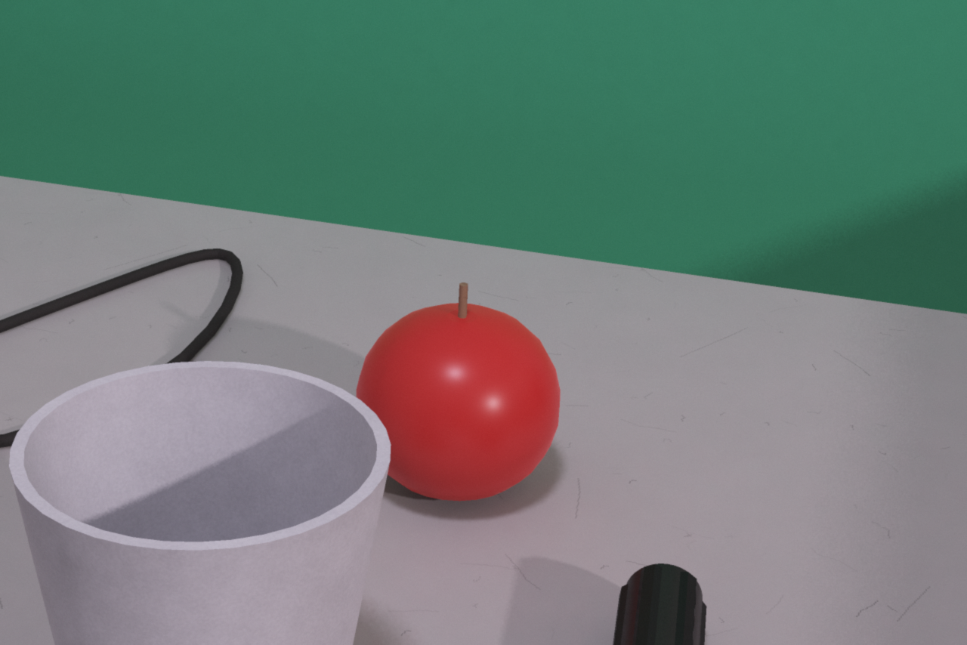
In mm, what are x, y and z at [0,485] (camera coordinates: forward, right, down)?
(541, -141, 47)

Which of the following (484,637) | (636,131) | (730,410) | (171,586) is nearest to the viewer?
(171,586)

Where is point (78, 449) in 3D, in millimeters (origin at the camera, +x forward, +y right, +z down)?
(423, -92, 29)

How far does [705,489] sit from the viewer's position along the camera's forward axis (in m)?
0.558

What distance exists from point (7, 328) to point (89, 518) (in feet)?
0.709

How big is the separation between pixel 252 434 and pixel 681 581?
0.118 meters

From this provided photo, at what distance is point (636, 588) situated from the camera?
1.559 ft

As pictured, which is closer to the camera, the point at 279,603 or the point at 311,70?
the point at 279,603

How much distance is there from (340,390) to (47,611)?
82 millimetres

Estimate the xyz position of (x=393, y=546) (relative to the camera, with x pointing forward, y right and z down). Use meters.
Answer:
(0.521, -0.025, 0.063)

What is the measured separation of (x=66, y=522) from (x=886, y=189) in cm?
48.4

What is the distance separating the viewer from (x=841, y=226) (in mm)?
786

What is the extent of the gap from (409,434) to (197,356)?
0.424 feet

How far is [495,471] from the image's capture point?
1.713ft

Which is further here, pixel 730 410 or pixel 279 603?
pixel 730 410

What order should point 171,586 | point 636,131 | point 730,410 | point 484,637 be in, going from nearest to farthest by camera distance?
point 171,586, point 484,637, point 730,410, point 636,131

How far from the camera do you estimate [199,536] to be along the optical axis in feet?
1.471

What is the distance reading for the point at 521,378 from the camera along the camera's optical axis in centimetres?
52.0

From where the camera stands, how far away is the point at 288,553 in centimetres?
37.5

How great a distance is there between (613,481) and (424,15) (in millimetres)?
300

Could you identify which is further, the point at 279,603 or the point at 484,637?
the point at 484,637

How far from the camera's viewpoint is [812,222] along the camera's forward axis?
2.586ft

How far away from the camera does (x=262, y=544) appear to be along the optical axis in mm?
370
